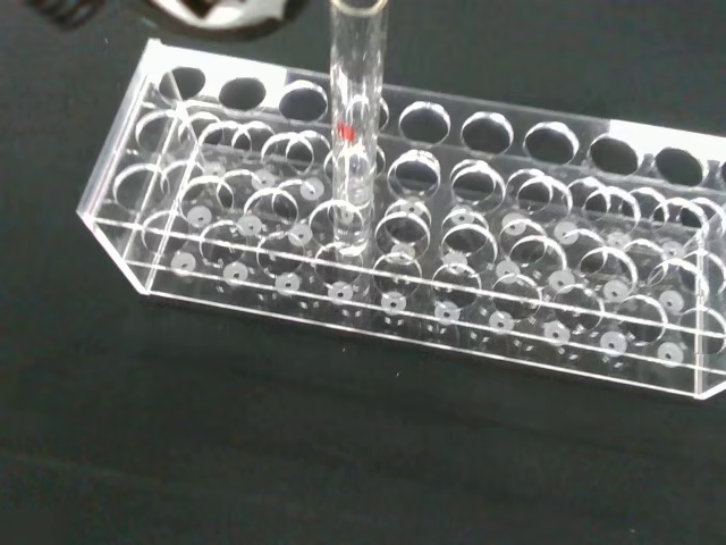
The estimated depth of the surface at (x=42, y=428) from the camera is 29 centimetres.
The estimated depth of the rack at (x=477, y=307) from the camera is 31 centimetres.
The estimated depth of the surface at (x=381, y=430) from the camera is 29 centimetres.
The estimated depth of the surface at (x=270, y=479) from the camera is 28 centimetres.
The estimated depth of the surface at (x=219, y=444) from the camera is 29 centimetres.
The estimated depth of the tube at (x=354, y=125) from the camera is 23 centimetres.
